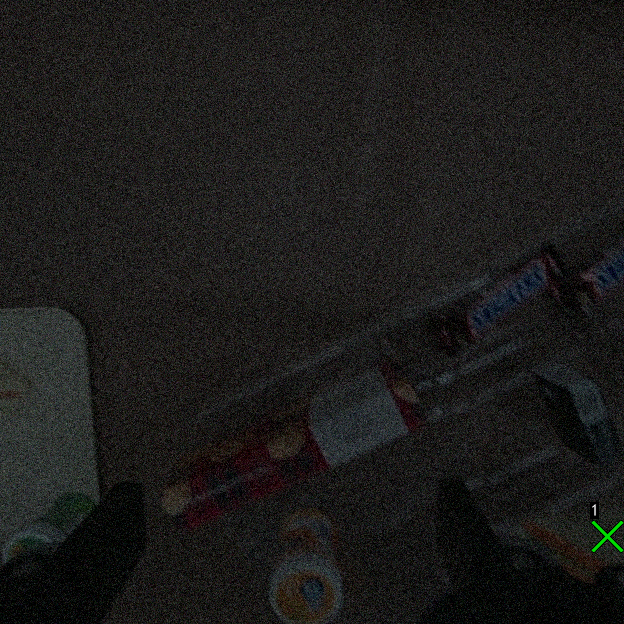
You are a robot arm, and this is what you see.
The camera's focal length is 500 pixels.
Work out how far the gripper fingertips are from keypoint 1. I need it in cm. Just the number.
30.1

